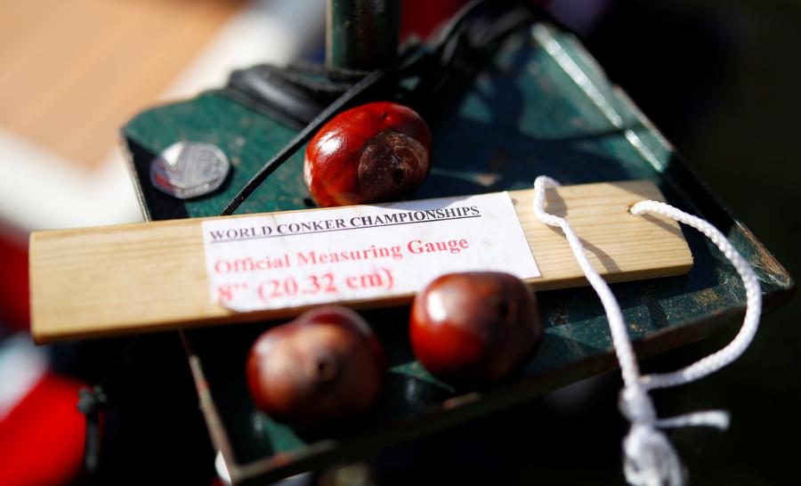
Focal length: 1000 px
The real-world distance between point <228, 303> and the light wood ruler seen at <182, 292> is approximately 1.4 cm.
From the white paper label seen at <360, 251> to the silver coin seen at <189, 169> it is 8.3 cm.
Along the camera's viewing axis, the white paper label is 30.9 cm out.
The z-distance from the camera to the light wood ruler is 29.3 cm.
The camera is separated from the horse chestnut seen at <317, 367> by 26.4 cm.
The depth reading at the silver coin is 35.5 cm.
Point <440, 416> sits 27.8 cm from the camera.
